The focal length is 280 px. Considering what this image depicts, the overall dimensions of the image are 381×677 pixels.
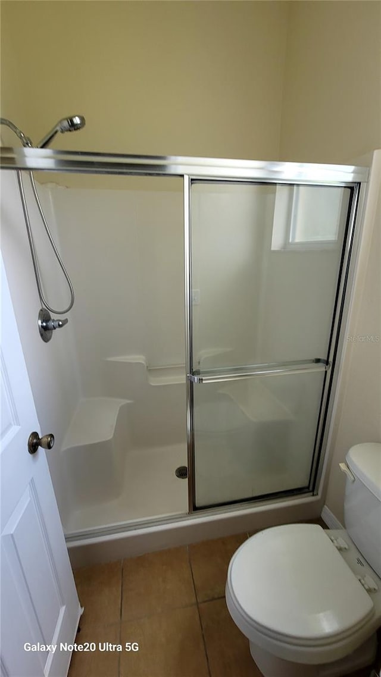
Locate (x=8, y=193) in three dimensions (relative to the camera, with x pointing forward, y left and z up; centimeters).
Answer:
(106, 69, 55)

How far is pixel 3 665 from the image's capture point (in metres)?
0.62

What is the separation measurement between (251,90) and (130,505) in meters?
2.47

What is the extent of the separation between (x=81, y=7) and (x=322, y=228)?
5.16 ft

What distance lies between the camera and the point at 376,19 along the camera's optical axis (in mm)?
994

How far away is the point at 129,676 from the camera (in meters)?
1.00

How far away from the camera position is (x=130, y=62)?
4.80ft

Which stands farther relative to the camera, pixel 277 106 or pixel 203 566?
pixel 277 106

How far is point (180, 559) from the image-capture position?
138 cm

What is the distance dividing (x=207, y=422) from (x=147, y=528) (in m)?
0.60

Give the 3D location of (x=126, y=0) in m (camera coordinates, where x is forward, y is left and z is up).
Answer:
(1.36, 0.31, 1.65)

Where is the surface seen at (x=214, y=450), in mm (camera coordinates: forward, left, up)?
(1452, -126, -585)

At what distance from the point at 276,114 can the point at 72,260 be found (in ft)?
4.98

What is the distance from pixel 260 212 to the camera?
126cm

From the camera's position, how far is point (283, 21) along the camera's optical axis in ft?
4.93

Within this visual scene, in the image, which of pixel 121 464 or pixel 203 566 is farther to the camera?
pixel 121 464

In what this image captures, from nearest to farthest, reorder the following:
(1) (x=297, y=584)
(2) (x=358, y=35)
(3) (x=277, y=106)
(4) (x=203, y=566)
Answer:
(1) (x=297, y=584)
(2) (x=358, y=35)
(4) (x=203, y=566)
(3) (x=277, y=106)

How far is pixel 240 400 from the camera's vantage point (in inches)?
56.5

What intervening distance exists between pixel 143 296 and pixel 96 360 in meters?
0.54

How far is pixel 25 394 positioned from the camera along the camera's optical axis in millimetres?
790

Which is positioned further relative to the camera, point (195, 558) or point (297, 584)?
point (195, 558)

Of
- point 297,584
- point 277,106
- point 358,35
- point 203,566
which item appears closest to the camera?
point 297,584

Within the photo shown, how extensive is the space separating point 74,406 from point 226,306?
1173 mm
